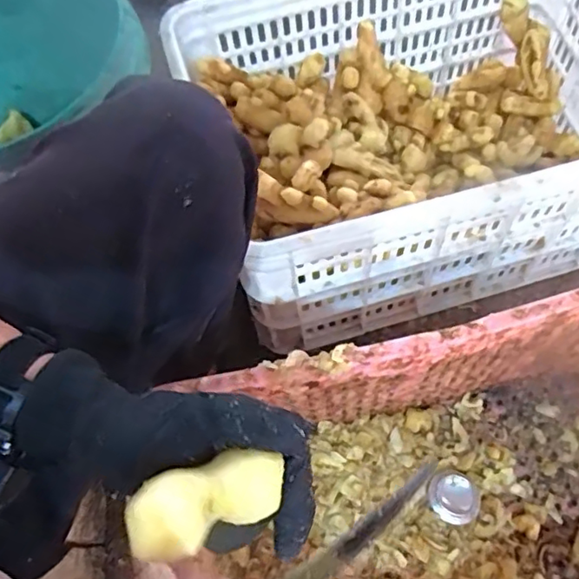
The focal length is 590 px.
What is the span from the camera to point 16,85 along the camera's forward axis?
2.626ft

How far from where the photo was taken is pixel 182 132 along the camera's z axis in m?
0.42

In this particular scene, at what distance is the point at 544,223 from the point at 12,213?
551 millimetres

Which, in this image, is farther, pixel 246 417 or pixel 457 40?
pixel 457 40

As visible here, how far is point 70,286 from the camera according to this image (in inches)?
15.39

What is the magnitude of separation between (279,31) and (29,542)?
630mm

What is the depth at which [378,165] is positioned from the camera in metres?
0.74

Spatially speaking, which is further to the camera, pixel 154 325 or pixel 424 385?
pixel 424 385

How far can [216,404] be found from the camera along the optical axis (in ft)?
1.06

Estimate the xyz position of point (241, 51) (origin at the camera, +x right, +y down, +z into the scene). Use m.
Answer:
(-0.059, -0.301, 0.768)

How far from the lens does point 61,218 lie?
402 millimetres

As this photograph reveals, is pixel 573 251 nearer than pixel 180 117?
No

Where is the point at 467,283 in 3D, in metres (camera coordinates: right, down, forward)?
(0.242, -0.008, 0.781)

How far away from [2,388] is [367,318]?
0.52 m

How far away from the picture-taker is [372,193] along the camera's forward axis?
26.71 inches

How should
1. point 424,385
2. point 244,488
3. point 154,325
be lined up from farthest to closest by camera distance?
point 424,385, point 154,325, point 244,488

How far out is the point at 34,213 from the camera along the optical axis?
40.5 centimetres

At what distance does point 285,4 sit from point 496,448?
60.0 centimetres

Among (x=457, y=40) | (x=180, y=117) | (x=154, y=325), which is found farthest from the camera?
(x=457, y=40)

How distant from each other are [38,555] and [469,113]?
2.468ft

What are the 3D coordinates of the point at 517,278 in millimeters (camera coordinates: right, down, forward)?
(319, -15, 799)

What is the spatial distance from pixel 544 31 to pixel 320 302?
1.548 feet
